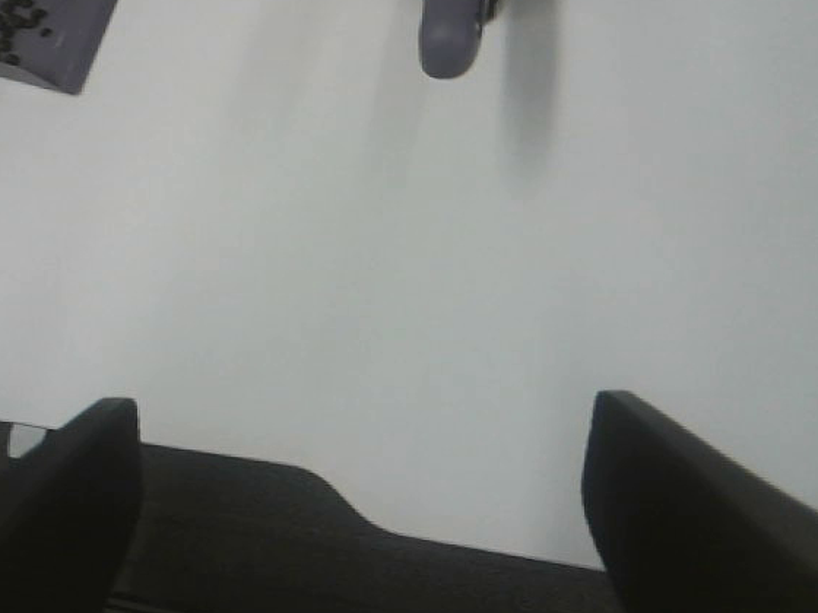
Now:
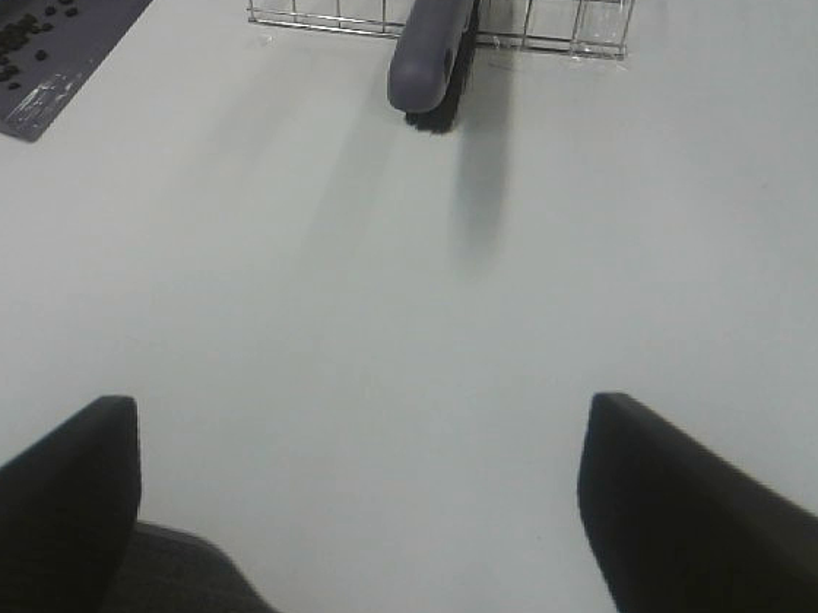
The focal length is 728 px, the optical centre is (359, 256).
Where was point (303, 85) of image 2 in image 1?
out of view
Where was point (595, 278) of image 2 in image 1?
[655, 179]
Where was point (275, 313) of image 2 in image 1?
[338, 256]
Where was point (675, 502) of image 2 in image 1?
on the gripper
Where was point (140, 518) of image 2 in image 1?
[252, 464]
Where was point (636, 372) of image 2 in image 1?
[697, 280]
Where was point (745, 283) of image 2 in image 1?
[817, 166]
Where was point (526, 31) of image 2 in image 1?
out of view
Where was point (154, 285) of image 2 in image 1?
[222, 240]
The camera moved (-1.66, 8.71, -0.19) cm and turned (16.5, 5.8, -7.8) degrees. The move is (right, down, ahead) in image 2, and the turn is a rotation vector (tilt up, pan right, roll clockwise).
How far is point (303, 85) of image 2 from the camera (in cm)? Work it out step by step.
Match in image 1: out of view, so can't triangulate
Estimated depth ~ 55.6 cm
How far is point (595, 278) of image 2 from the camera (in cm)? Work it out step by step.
Match in image 1: (655, 179)
Lens distortion: small
Corrected for the turn = (655, 179) rotated by (-16.5, -5.8, 7.8) degrees = (570, 425)
Parallax in y = 425 - 278 = 147 px
Pixels from centre = 425 - 256 = 169 px
Depth = (focal length * move down - pixels from centre * move ahead) / parallax = (728 * 8.71 - 169 * (-0.19)) / 147 = (6340.88 - (-32.11)) / 147 = 6372.99 / 147 = 43.4 cm
